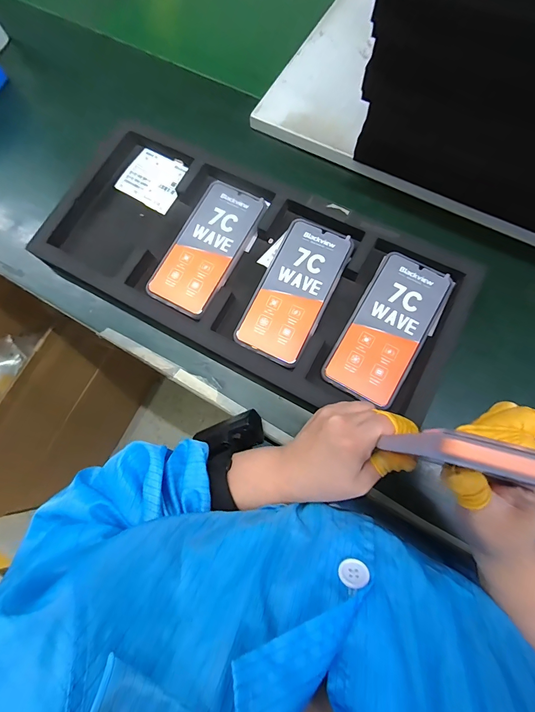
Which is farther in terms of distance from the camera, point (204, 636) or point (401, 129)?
point (401, 129)

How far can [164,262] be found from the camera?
1.330ft

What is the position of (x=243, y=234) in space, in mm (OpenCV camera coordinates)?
(-28, -144, 404)

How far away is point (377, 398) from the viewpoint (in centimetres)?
34.7

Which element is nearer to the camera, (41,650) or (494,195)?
(41,650)

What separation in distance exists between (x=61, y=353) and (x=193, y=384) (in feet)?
1.511

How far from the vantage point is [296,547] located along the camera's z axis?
0.245 metres

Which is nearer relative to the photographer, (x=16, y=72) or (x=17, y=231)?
(x=17, y=231)

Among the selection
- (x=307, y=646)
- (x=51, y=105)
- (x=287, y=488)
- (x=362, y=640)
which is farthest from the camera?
(x=51, y=105)

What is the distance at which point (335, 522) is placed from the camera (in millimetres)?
269

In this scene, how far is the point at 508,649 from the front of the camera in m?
0.206

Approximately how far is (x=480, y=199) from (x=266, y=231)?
30.6 cm

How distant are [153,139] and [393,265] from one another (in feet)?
1.177

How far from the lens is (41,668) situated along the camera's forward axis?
144 mm

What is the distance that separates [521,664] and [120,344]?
16.66 inches

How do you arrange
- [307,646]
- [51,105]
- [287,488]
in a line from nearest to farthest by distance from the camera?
1. [307,646]
2. [287,488]
3. [51,105]

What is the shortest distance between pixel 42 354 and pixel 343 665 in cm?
69.6

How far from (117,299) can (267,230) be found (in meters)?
0.189

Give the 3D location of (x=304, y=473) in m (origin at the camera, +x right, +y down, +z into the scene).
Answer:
(0.030, 0.095, 0.281)

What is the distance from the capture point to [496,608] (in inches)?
9.34

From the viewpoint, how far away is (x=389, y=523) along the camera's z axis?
44.2 cm

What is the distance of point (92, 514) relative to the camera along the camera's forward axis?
292mm

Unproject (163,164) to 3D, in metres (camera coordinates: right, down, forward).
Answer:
(-0.137, -0.254, 0.451)
